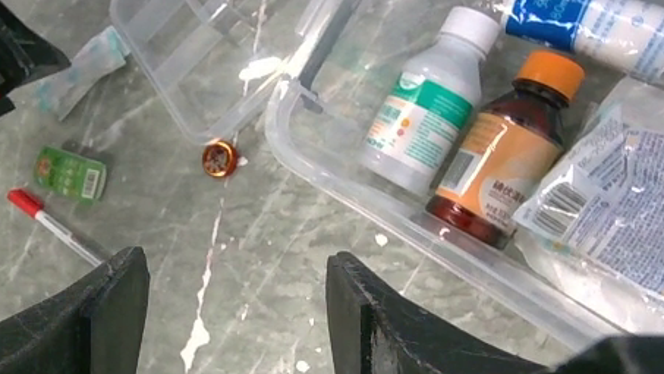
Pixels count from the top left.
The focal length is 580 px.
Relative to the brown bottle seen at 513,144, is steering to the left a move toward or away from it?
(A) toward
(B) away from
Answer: (B) away from
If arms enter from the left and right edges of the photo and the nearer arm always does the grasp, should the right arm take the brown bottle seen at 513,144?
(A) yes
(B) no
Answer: (A) yes
